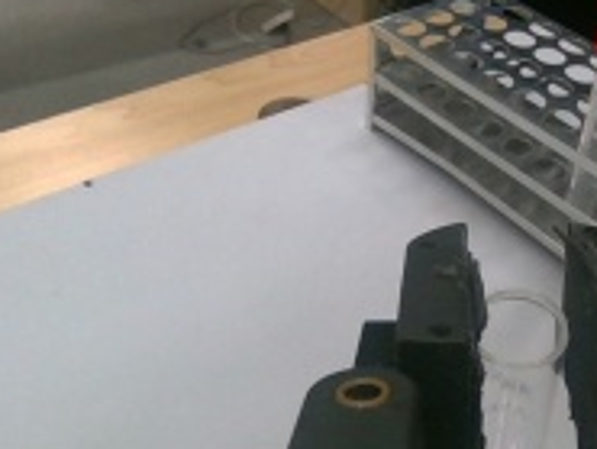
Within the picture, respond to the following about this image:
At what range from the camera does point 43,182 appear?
46.0 cm

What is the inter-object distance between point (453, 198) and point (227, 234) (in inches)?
5.16

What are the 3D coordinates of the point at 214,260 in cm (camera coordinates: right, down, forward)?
(-4.1, 1.9, 37.8)

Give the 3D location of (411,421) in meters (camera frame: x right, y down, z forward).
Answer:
(0.011, 0.019, 0.067)

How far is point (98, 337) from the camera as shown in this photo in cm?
34.1

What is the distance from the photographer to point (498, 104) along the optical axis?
358 mm

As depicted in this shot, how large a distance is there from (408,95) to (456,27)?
0.05 m

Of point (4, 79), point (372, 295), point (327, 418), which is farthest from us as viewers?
point (4, 79)

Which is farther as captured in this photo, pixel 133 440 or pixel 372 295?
pixel 372 295

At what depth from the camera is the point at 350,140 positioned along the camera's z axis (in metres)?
0.46

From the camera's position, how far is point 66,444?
29.9 centimetres

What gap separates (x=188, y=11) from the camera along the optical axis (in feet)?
6.92

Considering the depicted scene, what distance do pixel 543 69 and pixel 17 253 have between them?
291mm

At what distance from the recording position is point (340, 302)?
35.2 centimetres

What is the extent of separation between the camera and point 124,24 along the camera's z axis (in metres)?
2.04

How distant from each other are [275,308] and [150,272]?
6.7 centimetres

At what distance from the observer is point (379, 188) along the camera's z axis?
41.8 cm

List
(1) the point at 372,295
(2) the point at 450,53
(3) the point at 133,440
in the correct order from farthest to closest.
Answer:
(2) the point at 450,53, (1) the point at 372,295, (3) the point at 133,440

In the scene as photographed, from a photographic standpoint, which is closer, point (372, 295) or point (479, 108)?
point (372, 295)

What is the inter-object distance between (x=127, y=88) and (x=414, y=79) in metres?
1.47

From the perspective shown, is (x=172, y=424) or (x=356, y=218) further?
(x=356, y=218)

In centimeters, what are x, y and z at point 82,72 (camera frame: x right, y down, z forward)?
(-50.1, -35.9, 184.8)

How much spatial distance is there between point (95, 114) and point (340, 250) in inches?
8.73
